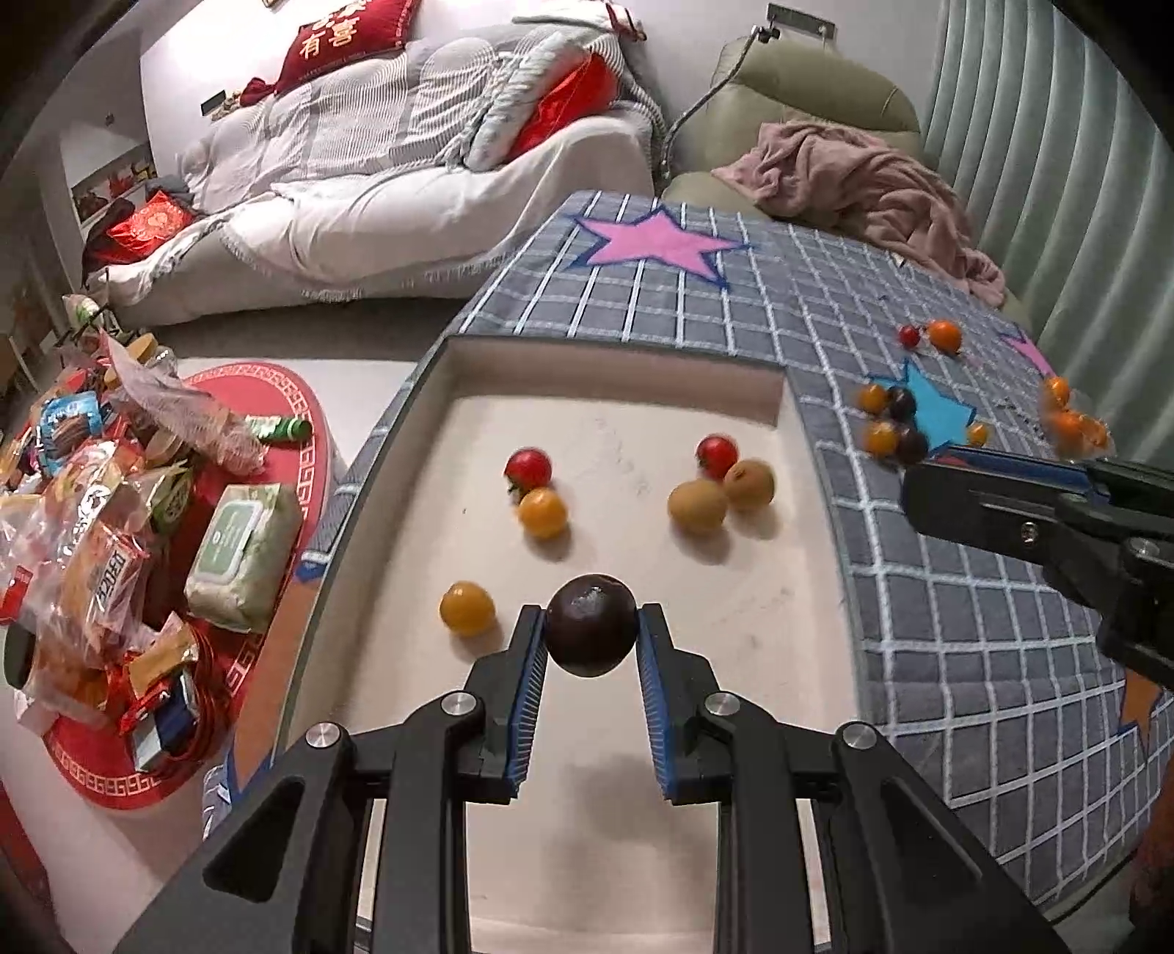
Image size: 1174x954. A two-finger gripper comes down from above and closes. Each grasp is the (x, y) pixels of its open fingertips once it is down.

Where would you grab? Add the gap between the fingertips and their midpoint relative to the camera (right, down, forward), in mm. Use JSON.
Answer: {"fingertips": [[426, 641], [517, 594]], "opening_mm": 43, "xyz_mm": [-49, 47, 176]}

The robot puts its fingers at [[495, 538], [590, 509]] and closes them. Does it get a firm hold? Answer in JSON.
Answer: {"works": true}

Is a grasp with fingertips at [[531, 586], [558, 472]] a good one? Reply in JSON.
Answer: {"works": false, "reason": "blocked"}

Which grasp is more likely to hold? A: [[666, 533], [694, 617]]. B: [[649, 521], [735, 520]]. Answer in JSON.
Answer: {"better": "B", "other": "finger_hits_object"}

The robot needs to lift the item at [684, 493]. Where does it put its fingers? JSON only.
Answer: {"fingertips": [[639, 495], [745, 544]]}

